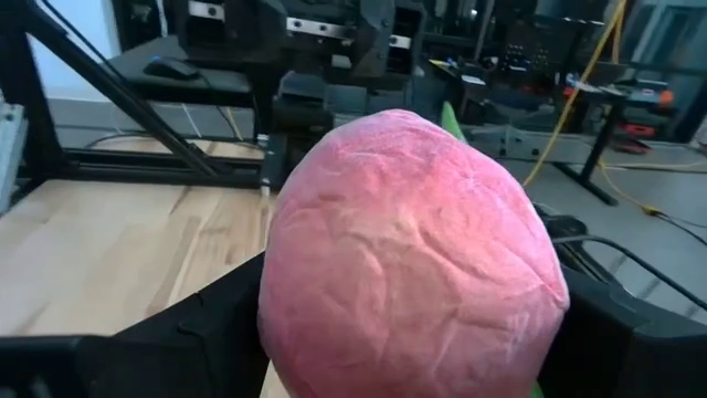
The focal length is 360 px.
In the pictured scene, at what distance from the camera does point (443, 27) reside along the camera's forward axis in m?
3.295

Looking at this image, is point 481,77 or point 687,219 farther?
point 687,219

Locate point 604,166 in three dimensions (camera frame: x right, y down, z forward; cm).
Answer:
(227.9, -30.1, 330.6)

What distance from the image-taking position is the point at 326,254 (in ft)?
0.220

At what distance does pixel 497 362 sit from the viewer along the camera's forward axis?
0.207ft

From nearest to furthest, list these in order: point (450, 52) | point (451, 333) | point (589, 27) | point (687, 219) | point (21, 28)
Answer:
point (451, 333) → point (21, 28) → point (589, 27) → point (687, 219) → point (450, 52)

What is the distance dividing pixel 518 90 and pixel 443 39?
4.710 feet

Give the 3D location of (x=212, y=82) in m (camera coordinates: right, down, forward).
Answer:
(-0.338, -0.266, 0.815)

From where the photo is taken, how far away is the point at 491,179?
0.247 ft

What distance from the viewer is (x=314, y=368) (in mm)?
67

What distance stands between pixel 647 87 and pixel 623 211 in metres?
0.850

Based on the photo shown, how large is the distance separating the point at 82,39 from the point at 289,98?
27.1cm

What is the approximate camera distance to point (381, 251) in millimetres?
65

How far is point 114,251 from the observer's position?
15.48 inches

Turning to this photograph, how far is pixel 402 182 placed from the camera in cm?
7.0

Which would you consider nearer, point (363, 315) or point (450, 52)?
point (363, 315)

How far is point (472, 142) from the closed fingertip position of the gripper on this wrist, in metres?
3.436

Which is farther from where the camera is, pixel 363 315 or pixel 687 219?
pixel 687 219

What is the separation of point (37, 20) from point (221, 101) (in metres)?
0.414

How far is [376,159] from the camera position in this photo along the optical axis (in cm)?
7.4

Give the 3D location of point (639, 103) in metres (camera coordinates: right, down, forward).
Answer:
(1.821, -0.622, 2.312)

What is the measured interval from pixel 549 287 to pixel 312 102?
488 millimetres

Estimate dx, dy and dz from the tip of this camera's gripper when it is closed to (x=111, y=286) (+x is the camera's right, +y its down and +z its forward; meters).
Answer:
(-0.258, 0.069, 0.242)

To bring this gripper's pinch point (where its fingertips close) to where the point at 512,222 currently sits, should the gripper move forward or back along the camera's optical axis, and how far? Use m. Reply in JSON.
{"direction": "back", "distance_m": 0.038}

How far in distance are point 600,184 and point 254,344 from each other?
137.61 inches

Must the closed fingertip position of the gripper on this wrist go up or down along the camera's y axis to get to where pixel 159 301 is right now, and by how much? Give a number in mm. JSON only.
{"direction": "down", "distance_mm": 81}

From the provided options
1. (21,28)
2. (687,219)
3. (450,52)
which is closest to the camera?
(21,28)
